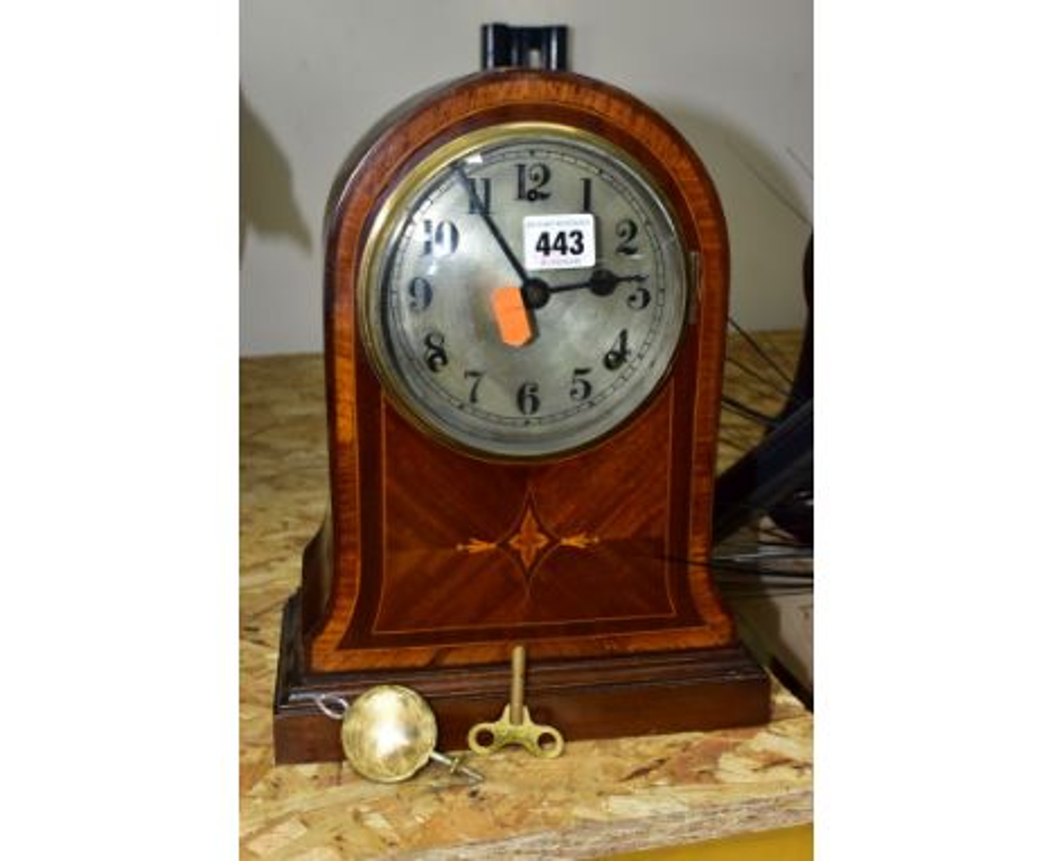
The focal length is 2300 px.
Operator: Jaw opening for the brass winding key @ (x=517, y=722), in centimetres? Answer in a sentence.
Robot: The real width of the brass winding key @ (x=517, y=722) is roughly 4.1 cm.
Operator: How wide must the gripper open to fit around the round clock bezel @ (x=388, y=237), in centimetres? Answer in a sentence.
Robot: The span of the round clock bezel @ (x=388, y=237) from edge to edge is 15.6 cm.
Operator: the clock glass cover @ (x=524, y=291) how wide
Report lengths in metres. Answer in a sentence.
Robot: The physical width of the clock glass cover @ (x=524, y=291) comes out to 0.158 m.
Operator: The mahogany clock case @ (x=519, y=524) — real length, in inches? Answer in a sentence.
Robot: The real-world length of the mahogany clock case @ (x=519, y=524) comes to approximately 12.2 in.
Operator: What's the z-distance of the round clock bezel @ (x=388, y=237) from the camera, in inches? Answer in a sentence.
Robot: The estimated depth of the round clock bezel @ (x=388, y=237) from the camera is 41.3 in.
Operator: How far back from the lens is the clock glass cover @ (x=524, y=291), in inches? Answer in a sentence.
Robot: From the viewpoint of this photo, the clock glass cover @ (x=524, y=291) is 41.9 in away.
